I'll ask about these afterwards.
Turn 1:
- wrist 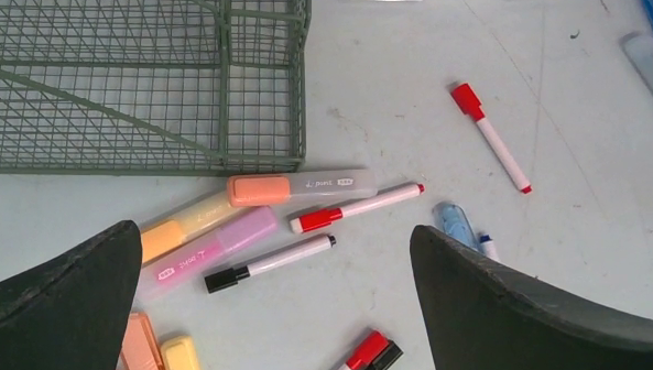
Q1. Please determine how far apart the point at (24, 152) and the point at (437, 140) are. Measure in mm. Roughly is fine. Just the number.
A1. 340

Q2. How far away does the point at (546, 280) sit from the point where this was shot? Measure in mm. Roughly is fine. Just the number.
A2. 398

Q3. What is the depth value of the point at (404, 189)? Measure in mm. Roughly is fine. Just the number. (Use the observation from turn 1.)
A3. 393

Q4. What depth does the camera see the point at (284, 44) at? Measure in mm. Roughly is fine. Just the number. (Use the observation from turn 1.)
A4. 410

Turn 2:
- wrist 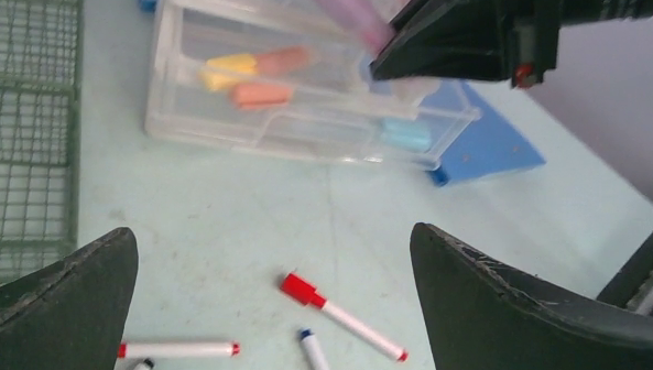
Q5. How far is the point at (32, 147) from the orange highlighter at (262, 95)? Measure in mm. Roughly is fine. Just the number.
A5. 181

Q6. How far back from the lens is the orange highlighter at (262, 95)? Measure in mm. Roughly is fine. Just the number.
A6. 340

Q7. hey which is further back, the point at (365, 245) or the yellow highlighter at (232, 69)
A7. point at (365, 245)

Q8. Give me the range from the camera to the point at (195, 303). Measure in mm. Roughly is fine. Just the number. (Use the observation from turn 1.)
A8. 352

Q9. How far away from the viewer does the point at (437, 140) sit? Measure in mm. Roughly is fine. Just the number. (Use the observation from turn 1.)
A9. 412

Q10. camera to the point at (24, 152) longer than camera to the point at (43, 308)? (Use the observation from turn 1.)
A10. yes

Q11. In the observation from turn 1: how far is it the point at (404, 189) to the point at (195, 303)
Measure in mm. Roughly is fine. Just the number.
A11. 188

